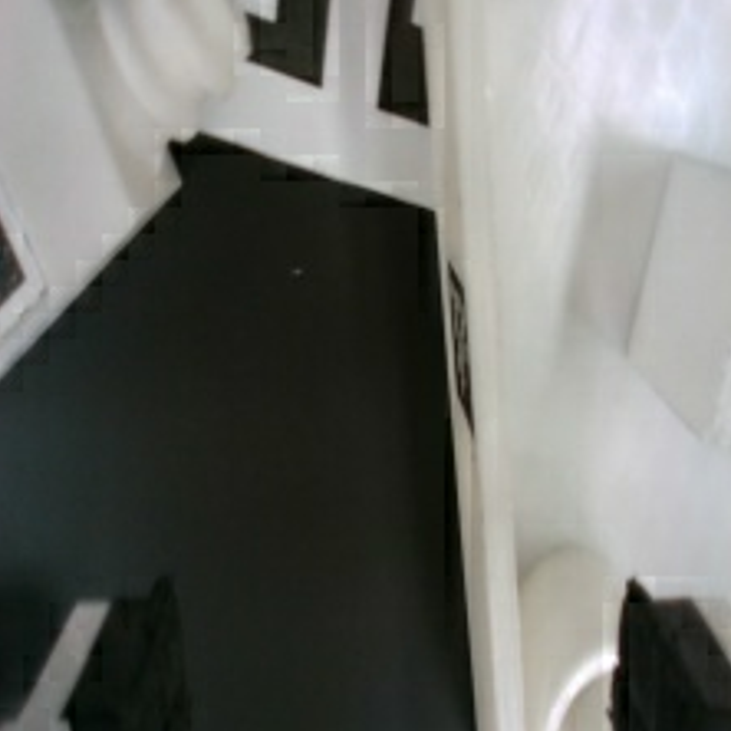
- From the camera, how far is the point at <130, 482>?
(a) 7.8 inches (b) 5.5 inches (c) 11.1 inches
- b
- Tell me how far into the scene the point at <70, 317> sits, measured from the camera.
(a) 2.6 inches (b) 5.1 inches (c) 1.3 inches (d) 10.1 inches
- b
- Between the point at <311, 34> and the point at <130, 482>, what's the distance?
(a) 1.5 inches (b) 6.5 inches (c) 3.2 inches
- c
